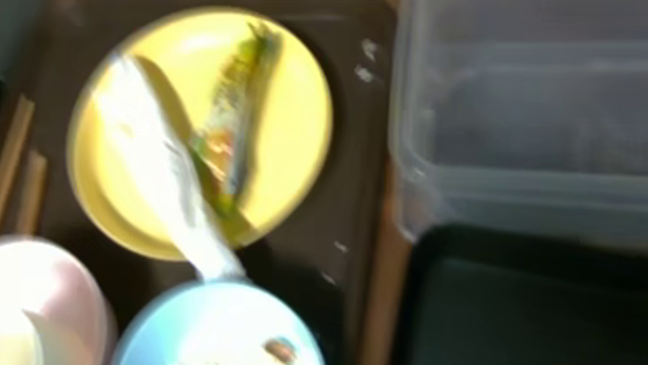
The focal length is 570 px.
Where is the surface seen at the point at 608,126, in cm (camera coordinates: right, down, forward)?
(17.3, -3.3, 35.6)

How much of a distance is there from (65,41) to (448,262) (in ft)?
1.145

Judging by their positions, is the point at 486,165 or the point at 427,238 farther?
the point at 486,165

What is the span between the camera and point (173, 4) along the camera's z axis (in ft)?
1.481

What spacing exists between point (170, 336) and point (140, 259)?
0.232 ft

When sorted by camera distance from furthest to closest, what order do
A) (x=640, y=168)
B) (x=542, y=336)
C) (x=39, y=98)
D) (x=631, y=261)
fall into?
(x=39, y=98) > (x=640, y=168) > (x=542, y=336) > (x=631, y=261)

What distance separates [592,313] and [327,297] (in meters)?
0.150

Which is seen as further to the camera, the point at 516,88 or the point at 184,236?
the point at 516,88

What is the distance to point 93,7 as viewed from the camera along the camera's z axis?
1.515 ft

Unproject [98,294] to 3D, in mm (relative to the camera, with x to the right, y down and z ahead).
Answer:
(-132, 66, 322)

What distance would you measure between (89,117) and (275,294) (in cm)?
18.9

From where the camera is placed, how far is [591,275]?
31.5cm

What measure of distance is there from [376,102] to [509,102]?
8.5cm

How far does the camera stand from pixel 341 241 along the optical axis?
1.169ft

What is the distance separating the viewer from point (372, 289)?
0.343m

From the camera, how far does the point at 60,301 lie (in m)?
0.368

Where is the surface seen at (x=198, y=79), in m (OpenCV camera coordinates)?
(-0.092, -0.075, 0.417)

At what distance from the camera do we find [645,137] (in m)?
0.350

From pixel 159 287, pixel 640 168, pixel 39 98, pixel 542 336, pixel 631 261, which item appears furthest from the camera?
pixel 39 98

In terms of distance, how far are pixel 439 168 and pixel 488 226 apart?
0.066 metres

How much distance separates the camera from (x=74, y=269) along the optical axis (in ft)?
1.111

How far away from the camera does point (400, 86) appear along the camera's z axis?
0.280 m

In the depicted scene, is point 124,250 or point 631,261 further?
point 124,250
